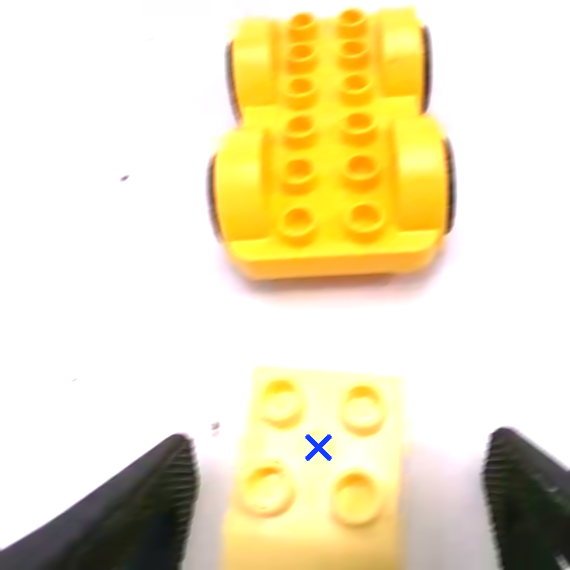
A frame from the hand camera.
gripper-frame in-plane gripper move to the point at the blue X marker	0.4 cm to the left, 0.7 cm up
